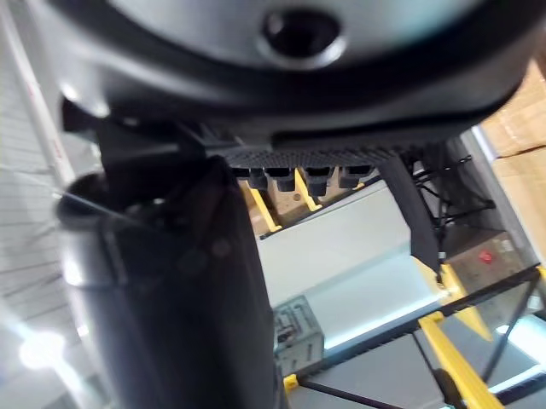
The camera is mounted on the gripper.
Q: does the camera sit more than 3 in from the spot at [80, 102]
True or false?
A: False
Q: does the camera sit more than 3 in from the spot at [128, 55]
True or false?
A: False
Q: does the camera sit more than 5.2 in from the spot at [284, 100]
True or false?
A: False
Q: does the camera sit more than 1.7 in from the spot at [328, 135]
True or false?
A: True
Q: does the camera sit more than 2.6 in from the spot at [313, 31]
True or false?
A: False
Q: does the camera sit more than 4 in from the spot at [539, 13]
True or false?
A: False
